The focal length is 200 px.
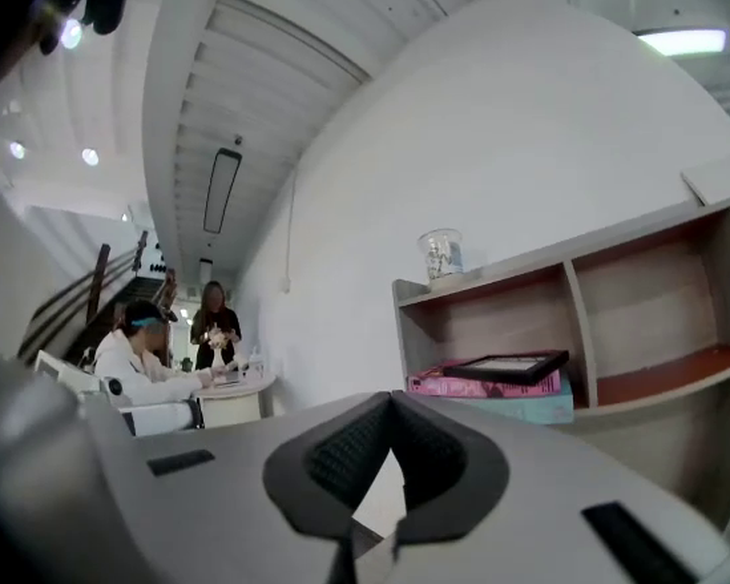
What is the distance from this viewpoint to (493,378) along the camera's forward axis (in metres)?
0.201

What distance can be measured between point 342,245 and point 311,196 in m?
0.595

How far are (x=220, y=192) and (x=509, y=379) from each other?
2164mm

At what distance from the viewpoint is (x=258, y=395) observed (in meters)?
0.948

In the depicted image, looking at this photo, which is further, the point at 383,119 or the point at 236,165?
the point at 236,165

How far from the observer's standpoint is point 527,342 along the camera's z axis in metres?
0.315

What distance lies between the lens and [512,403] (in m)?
0.197

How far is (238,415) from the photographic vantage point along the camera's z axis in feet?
2.738

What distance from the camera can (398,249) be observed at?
60.6cm

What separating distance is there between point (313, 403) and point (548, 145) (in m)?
1.273

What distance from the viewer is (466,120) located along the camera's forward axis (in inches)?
17.78

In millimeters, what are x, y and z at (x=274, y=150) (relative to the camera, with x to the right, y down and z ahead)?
(-854, -1281, 1569)

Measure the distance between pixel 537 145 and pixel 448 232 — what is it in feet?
1.089

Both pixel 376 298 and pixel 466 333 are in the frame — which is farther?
pixel 376 298

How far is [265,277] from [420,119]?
5.638 ft

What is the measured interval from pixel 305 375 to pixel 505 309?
3.151 feet

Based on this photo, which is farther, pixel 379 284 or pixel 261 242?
pixel 261 242

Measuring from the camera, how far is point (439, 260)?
0.366 meters

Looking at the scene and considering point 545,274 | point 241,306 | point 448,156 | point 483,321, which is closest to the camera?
point 545,274

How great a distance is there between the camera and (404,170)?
0.621 metres

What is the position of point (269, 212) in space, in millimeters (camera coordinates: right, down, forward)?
(-1111, -910, 2147)

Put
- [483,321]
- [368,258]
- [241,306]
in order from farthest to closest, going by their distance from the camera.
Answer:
[241,306]
[368,258]
[483,321]

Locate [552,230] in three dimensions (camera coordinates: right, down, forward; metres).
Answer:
(0.371, -0.126, 0.293)
